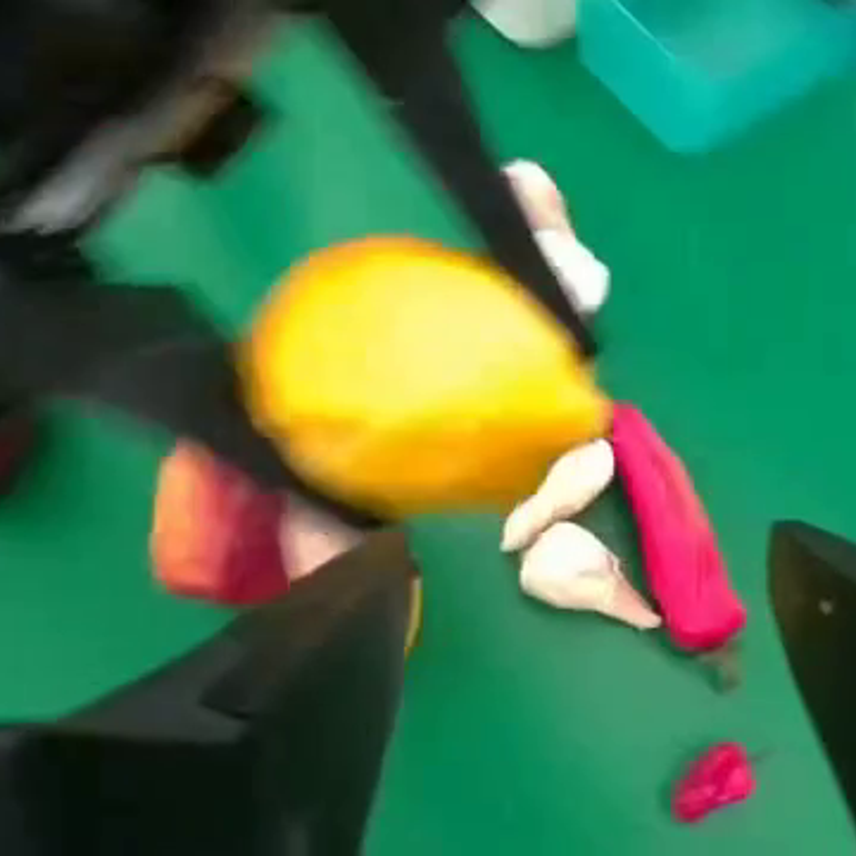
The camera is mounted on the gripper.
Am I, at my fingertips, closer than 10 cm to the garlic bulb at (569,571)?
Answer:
No
